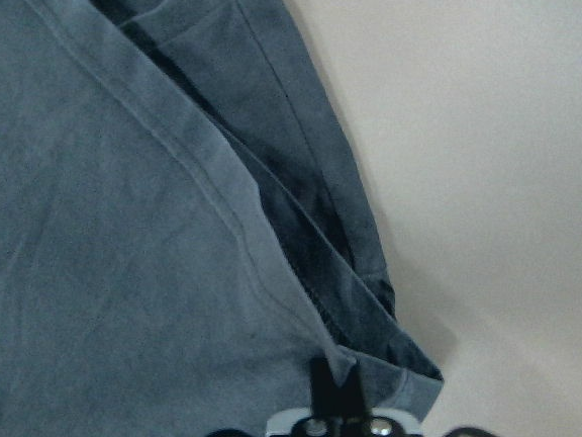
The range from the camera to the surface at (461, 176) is 181 mm.
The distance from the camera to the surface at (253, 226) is 183 mm.
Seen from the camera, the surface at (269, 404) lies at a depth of 184 mm.
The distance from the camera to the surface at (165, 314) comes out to 207 mm.
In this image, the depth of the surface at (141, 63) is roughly 195 mm.
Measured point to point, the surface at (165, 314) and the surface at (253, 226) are 61 mm apart.
